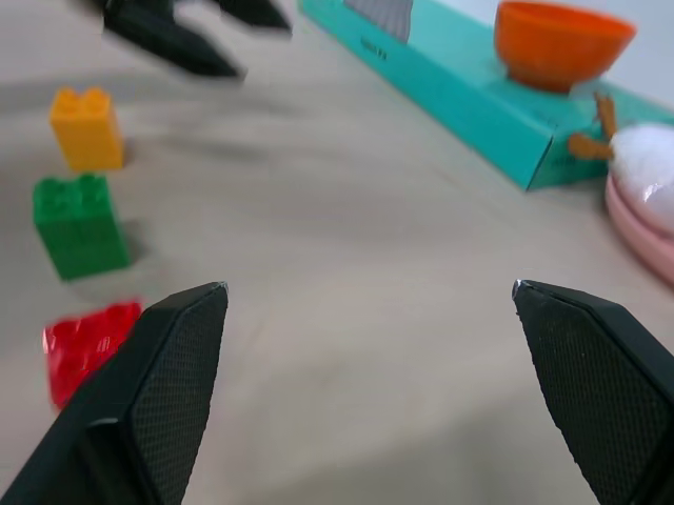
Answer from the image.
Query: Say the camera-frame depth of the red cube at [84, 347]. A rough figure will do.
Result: 13 centimeters.
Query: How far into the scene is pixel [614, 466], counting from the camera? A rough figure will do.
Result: 7 centimeters.
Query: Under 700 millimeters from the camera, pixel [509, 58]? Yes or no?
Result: Yes.
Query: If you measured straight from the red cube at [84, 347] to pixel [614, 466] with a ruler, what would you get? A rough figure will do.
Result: 14 centimeters.
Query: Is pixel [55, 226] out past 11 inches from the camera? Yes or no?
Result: No.
